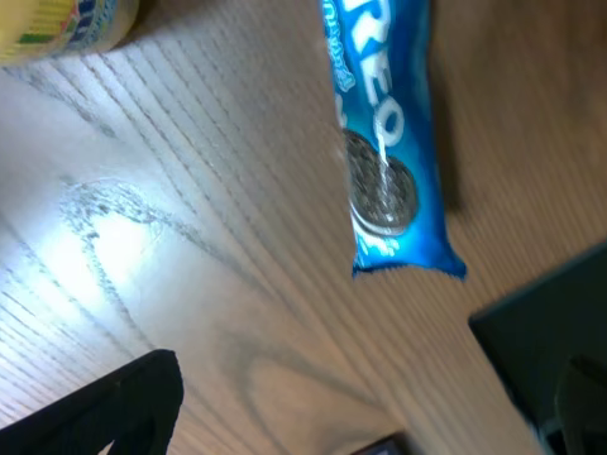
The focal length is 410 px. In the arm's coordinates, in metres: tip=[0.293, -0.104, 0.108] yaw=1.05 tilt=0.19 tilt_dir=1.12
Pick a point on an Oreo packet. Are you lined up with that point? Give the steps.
Oreo packet: pixel (386, 138)
Spot straight below the gripper: (317, 194)
Gap right in the picture ≈ 0.022 m
Gap up in the picture ≈ 0.037 m
Picture right, in the arm's axes = (cos(yaw), sin(yaw)) = (cos(1.05), sin(1.05)) = (0.498, 0.867)
Picture up, in the arm's axes = (-sin(yaw), cos(yaw)) = (-0.867, 0.498)
Move = gap right × picture right + gap up × picture up = 0.022 × (0.498, 0.867) + 0.037 × (-0.867, 0.498) = (-0.021, 0.037) m
New position = tip + move = (0.293, -0.104) + (-0.021, 0.037) = (0.272, -0.067) m
Length of the move = √((-0.021)² + 0.037²) = 0.043 m
Lined up (within 0.02 m)? 0.043 ≥ 0.02, so no
